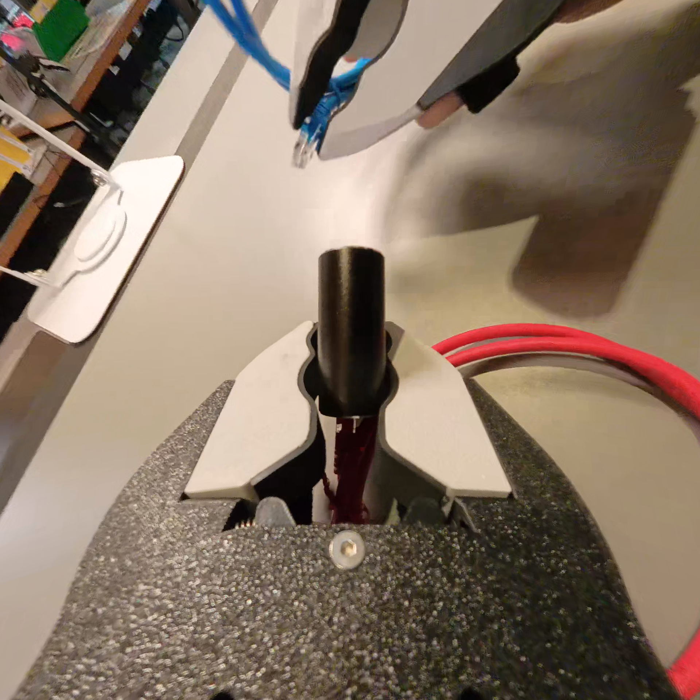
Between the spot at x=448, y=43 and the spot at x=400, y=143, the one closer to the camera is the spot at x=448, y=43.
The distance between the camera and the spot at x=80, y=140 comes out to 1144 millimetres.
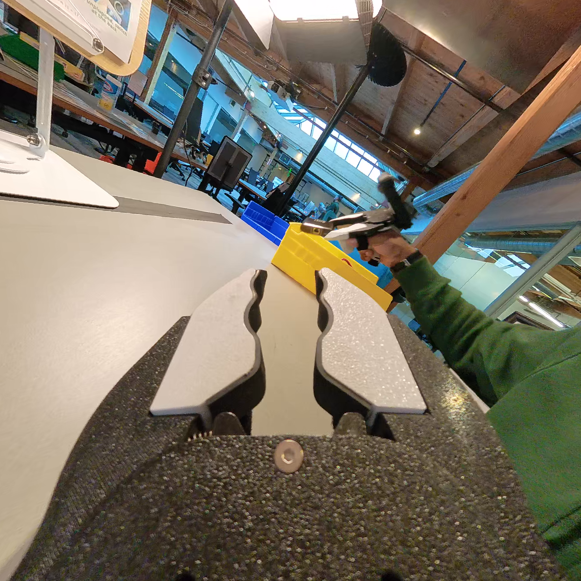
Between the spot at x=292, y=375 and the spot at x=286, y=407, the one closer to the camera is the spot at x=286, y=407.
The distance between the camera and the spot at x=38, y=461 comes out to 106 millimetres.
